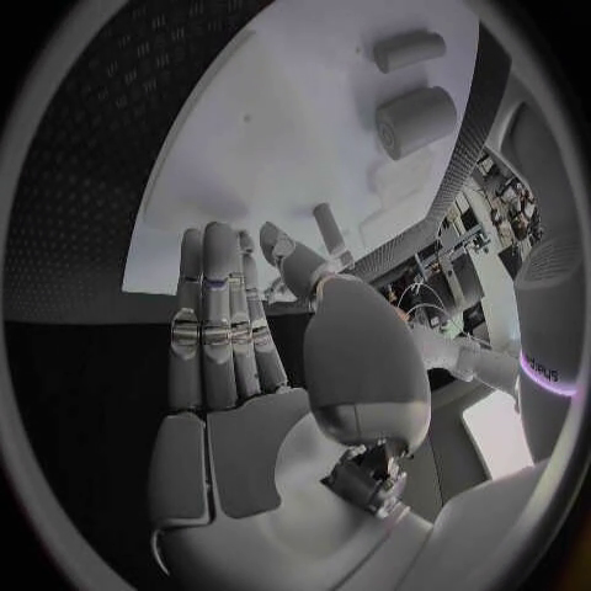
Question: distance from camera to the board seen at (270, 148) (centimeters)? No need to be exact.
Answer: 9 centimeters

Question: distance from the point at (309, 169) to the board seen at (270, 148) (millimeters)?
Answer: 37 millimeters

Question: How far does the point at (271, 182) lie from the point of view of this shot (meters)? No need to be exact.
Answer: 0.11 meters

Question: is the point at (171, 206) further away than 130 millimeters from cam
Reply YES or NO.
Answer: NO

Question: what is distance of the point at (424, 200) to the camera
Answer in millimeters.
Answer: 216 millimeters

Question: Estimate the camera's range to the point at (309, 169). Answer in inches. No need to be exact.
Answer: 4 inches

